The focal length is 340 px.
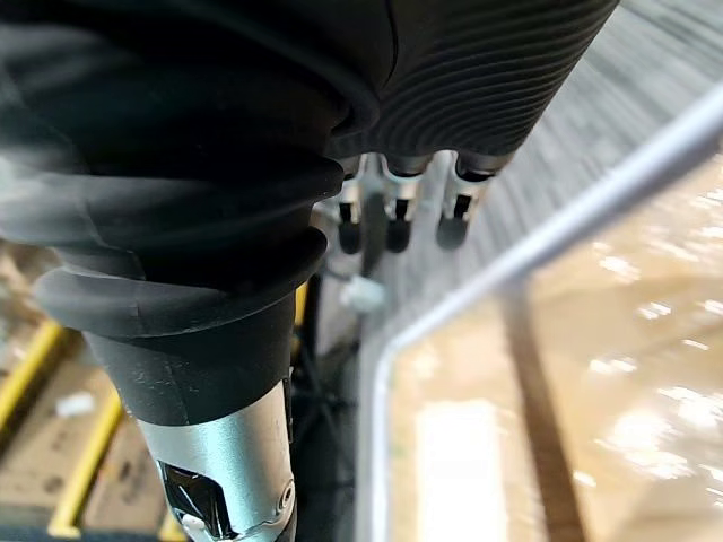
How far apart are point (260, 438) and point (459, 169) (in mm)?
104

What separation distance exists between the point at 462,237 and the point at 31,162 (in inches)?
5.34

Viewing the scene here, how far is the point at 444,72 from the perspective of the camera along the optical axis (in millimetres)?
67

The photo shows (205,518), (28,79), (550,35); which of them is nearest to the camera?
(28,79)

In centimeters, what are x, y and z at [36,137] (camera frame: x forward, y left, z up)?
(4.3, 4.0, 1.9)

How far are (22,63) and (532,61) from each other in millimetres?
78

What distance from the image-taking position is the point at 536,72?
2.65 inches

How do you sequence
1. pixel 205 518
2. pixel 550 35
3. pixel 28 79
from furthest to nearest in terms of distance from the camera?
1. pixel 205 518
2. pixel 550 35
3. pixel 28 79

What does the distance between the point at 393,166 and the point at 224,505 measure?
11.3 centimetres

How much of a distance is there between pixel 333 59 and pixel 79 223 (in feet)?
0.144

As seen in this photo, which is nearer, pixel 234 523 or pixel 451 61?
pixel 451 61

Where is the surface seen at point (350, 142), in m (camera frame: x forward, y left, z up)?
(0.090, 0.001, 0.038)

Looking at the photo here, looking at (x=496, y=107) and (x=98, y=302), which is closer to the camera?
(x=98, y=302)

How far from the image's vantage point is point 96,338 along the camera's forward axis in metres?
0.062

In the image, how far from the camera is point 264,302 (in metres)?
0.063

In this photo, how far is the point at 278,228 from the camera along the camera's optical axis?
0.204 feet

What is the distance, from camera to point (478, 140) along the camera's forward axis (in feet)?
0.286

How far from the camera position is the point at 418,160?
0.111 m

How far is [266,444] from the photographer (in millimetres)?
89

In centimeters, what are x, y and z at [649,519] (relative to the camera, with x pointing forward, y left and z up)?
(11.8, -10.3, -8.1)

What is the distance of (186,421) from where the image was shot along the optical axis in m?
0.075

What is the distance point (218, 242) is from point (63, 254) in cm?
2.3
